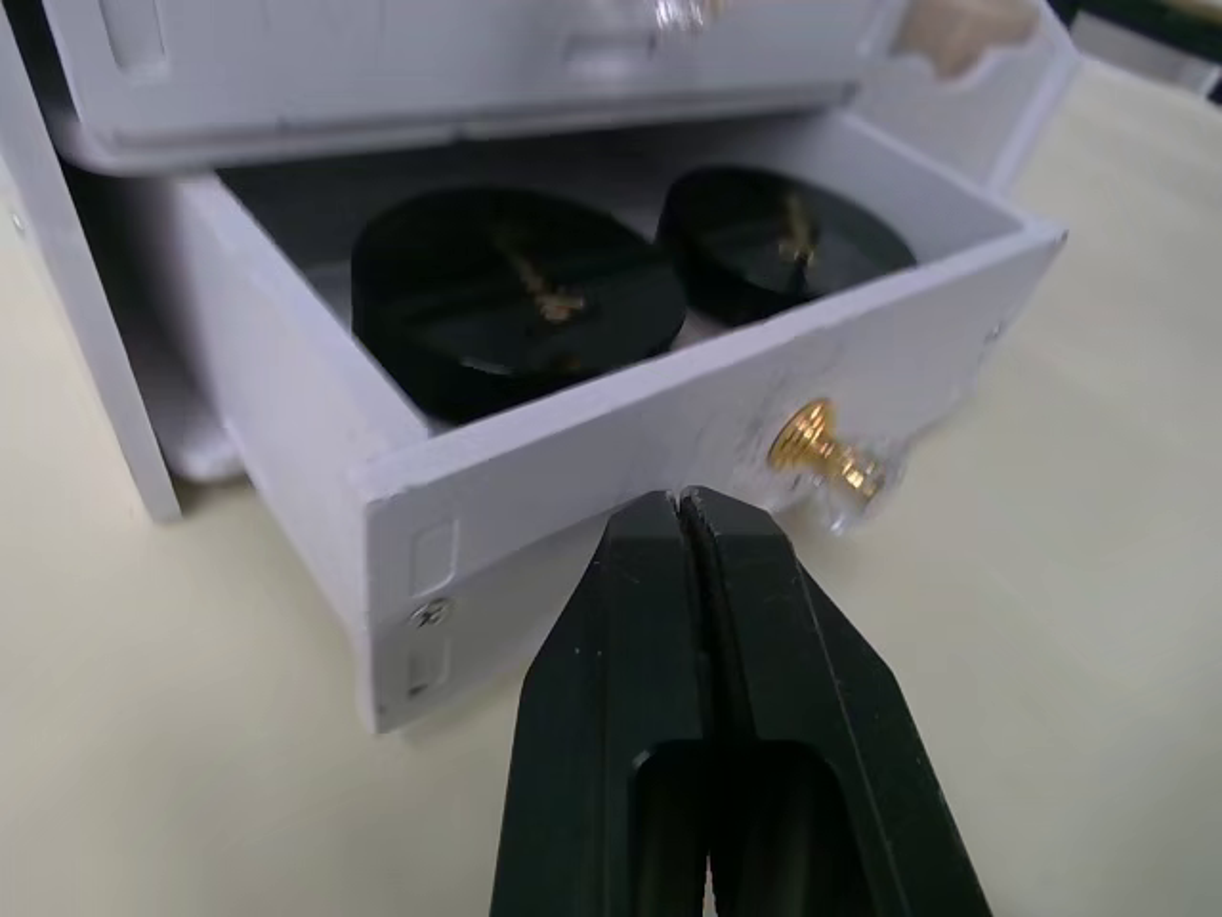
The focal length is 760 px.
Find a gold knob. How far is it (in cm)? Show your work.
Pixel: (808, 444)
Edge pixels: (788, 422), (868, 501)
Size in the image = √((868 - 788)² + (501 - 422)²) = 112 px
Actual size ≈ 1.7 cm
Distance = focal length × actual size / size in the image = 760 × 1.7 / 112 = 11.5 cm
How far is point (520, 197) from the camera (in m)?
0.136
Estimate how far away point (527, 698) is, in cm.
6.4
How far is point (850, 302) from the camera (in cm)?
10.9
